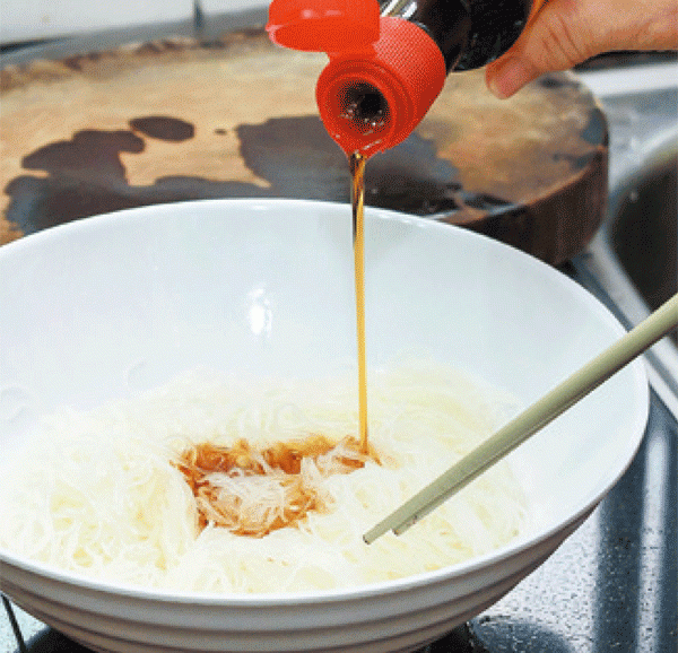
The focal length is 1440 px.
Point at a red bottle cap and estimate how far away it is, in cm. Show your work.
Pixel: (381, 88)
Endpoints: (333, 138), (429, 36)
Size in pixels = √((429 − 333)² + (138 − 36)²) = 140 px
Real size ≈ 4.2 cm
Distance from the camera = focal length × real size / size in pixels = 1440 × 4.2 / 140 = 43.2 cm
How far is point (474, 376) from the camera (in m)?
0.52
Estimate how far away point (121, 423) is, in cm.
51.5
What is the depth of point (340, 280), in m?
0.54
